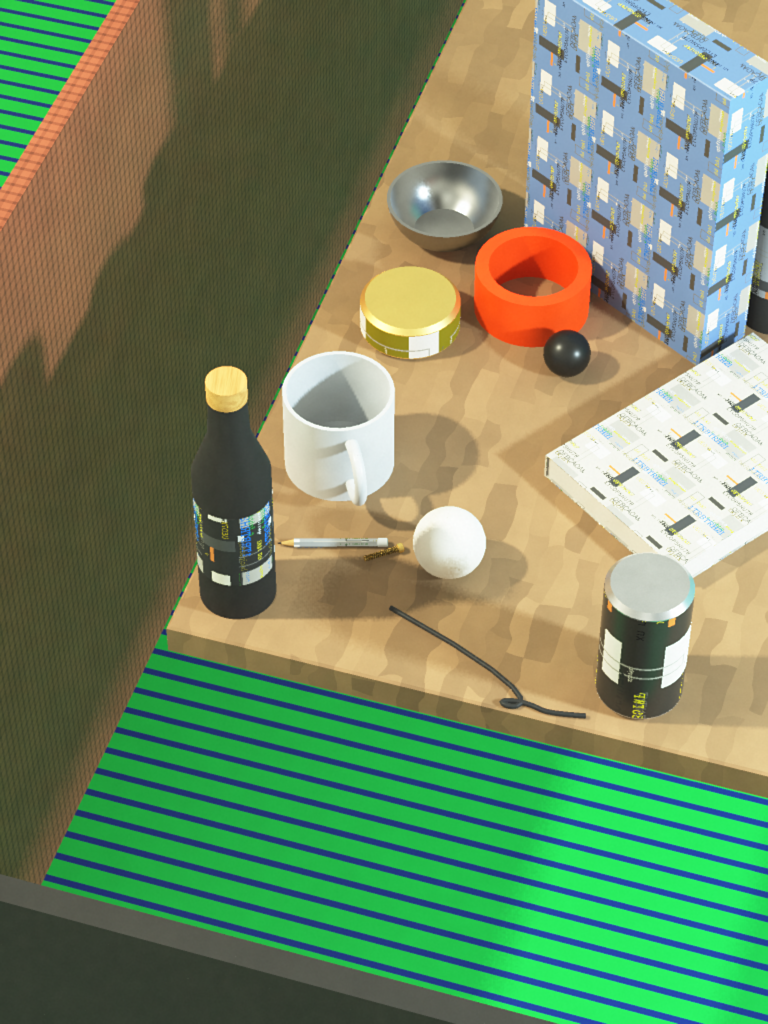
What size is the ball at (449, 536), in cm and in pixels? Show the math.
Real span ≈ 5.6 cm
Edge pixels: (449, 506), (449, 578)
Apparent span = 578 − 506 = 72 px
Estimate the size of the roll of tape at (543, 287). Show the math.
Real span ≈ 9.6 cm
Edge pixels: (475, 284), (589, 289)
Apparent span = √((589 − 475)² + (289 − 284)²) = 114 px
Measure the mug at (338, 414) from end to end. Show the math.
Real span ≈ 12.0 cm
Edge pixels: (338, 351), (338, 500)
Apparent span = 500 − 351 = 149 px
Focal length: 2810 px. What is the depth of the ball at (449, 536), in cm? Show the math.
Depth = focal length × real span ÷ apparent span = 2810 × 5.6 ÷ 72 = 218.6 cm
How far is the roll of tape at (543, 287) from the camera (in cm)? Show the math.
Depth = focal length × real span ÷ apparent span = 2810 × 9.6 ÷ 114 = 236.6 cm
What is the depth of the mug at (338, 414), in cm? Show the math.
Depth = focal length × real span ÷ apparent span = 2810 × 12.0 ÷ 149 = 226.3 cm
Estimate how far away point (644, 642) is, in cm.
203.8
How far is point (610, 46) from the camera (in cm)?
222.6
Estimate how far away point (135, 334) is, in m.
2.730
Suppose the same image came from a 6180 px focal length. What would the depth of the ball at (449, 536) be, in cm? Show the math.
Depth = focal length × real span ÷ apparent span = 6180 × 5.6 ÷ 72 = 480.7 cm
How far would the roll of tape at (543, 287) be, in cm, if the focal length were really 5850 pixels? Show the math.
Depth = focal length × real span ÷ apparent span = 5850 × 9.6 ÷ 114 = 492.6 cm
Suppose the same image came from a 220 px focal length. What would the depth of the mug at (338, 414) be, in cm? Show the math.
Depth = focal length × real span ÷ apparent span = 220 × 12.0 ÷ 149 = 17.7 cm
